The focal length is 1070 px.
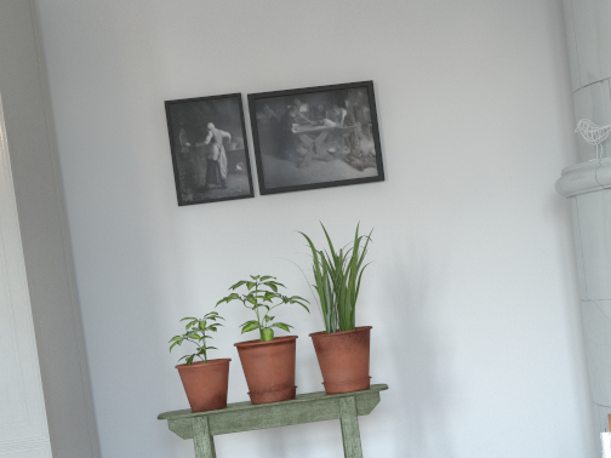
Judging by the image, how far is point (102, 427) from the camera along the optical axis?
11.6 feet

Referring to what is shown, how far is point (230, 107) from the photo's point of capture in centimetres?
360

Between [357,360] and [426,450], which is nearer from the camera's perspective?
[357,360]

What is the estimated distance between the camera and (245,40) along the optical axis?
3.62 meters

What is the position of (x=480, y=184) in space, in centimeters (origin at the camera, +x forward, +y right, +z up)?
(361, 59, 15)

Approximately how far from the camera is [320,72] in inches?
142

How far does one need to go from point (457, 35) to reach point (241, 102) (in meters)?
0.75

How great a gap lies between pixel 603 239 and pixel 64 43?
1830mm

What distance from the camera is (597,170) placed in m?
2.99

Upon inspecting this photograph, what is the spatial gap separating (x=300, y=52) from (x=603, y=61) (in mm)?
1030

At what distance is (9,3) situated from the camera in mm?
3135

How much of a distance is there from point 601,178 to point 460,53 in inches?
33.6

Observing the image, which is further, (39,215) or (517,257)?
(517,257)

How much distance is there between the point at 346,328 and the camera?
3080 millimetres

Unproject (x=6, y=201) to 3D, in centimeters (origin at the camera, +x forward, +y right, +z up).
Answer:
(284, -77, 7)

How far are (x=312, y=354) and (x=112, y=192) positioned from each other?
842 millimetres

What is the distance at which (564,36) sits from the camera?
3.64 meters

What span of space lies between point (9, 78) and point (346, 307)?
110 centimetres

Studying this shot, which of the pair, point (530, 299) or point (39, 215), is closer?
point (39, 215)

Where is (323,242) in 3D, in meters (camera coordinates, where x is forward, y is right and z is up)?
(3.59, 0.06, -0.05)

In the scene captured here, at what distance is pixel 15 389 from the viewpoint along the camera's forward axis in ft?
9.23
